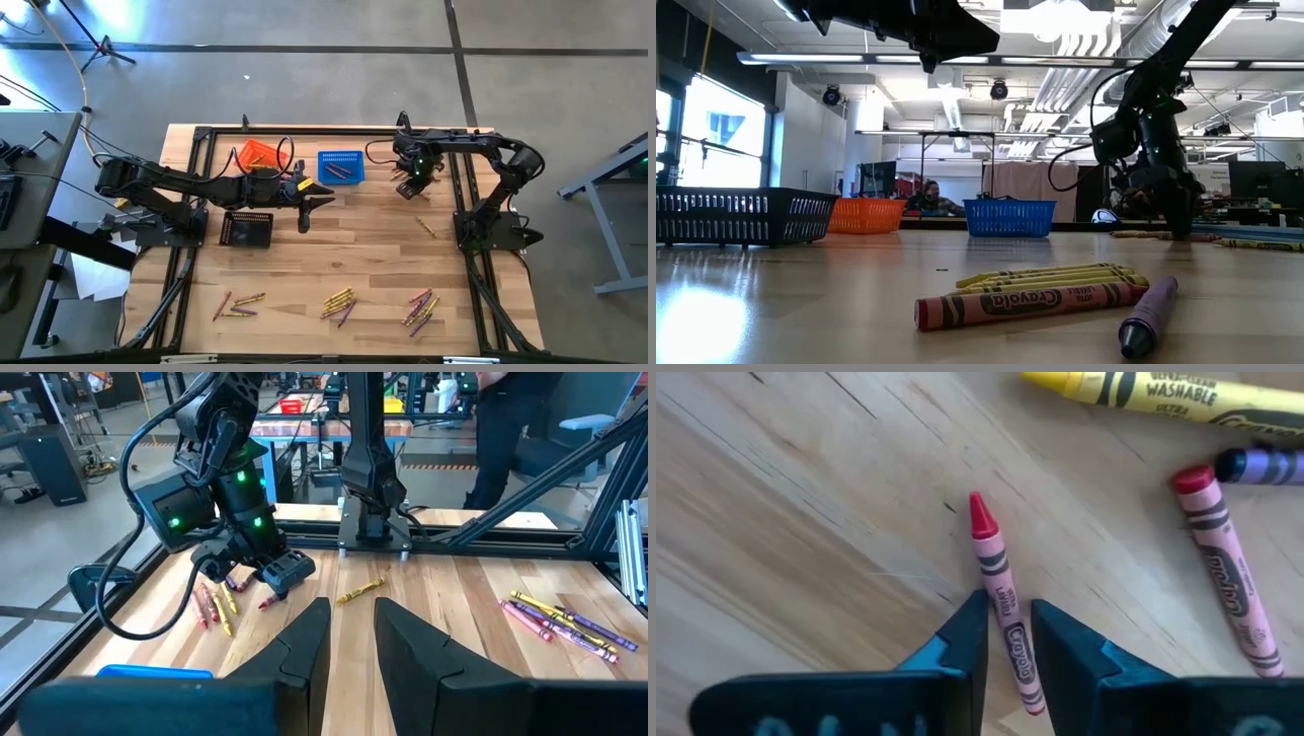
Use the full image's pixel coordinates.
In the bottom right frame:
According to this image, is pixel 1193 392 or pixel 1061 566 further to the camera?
pixel 1061 566

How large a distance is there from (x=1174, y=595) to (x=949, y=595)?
2.78 inches

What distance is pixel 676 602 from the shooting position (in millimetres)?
117

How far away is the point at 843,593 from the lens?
109 mm

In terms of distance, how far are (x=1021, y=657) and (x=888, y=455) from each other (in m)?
0.08

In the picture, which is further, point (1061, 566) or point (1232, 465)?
point (1061, 566)

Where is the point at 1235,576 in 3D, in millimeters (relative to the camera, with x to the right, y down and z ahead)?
(70, 6, 91)

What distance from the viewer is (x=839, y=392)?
76mm

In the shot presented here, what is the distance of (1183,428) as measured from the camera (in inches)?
2.95

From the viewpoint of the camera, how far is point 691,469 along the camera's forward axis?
0.292 feet

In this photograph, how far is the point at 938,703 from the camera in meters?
0.04

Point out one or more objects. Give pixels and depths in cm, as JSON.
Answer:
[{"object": "red crayon", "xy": [996, 574], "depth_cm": 9.7}]

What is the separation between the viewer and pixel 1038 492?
8.6 cm

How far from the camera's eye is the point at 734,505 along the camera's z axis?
3.70 inches

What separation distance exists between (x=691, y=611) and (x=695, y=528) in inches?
1.56

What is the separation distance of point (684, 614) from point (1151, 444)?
163 millimetres

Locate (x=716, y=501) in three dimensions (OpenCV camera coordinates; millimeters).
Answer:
(-78, -15, 94)
